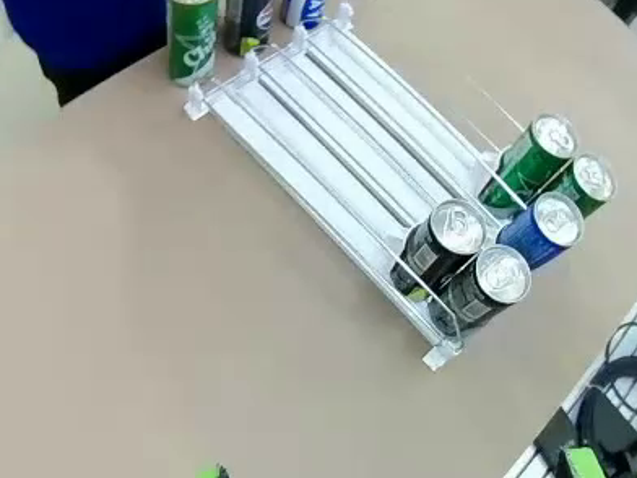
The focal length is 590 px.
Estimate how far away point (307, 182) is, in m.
0.592
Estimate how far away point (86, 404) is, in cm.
48.4
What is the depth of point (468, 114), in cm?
68.4
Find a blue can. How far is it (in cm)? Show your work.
Location: (543, 230)
Endpoints: (525, 210), (561, 252)
Span in the image = sqrt((561 - 525)^2 + (252 - 210)^2) = 55 px
Physical span ≈ 4.8 cm
Depth = focal length * physical span / span in the image = 590 * 4.8 / 55 = 51.5 cm
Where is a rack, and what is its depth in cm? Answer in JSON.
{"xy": [348, 139], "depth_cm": 62.2}
